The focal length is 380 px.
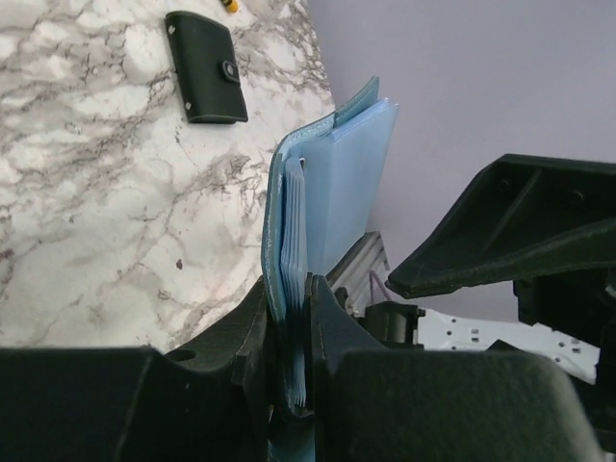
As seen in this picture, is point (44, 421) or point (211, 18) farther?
point (211, 18)

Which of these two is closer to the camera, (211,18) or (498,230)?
(498,230)

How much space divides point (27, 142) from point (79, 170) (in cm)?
3.7

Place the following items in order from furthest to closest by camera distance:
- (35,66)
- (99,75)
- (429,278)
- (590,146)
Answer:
1. (590,146)
2. (99,75)
3. (35,66)
4. (429,278)

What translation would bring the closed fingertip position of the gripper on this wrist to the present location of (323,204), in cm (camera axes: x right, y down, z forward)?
(1.2, -3.3, 2.1)

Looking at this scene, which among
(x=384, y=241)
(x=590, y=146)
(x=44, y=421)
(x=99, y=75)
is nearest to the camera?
(x=44, y=421)

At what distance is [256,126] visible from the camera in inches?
18.99

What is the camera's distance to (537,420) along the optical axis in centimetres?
3.0

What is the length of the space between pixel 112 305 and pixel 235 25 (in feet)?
1.196

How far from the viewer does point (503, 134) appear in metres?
0.626

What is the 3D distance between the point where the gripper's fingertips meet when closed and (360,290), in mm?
562

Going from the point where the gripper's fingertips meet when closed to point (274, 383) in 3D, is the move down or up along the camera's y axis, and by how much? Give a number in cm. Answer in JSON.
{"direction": "down", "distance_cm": 2.5}

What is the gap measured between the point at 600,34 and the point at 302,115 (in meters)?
0.436

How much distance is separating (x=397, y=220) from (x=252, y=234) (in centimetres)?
40.0

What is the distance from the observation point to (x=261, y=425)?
0.090m

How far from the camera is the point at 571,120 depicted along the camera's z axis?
1.902 feet

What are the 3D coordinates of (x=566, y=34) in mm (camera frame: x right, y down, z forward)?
(371, -293, 543)

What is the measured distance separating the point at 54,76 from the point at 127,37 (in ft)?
0.282

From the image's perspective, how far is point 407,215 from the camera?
29.67 inches

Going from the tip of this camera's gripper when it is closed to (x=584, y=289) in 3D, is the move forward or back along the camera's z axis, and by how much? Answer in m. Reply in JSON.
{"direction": "forward", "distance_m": 0.040}

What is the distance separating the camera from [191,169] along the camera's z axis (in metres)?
0.379

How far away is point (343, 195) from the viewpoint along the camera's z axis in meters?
0.185

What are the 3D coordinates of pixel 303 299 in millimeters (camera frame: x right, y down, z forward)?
(-2, 21, 122)

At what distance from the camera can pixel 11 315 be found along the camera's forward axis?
0.778 feet

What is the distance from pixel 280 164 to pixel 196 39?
313mm

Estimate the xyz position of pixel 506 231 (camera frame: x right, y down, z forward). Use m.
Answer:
(0.080, -0.002, 0.154)
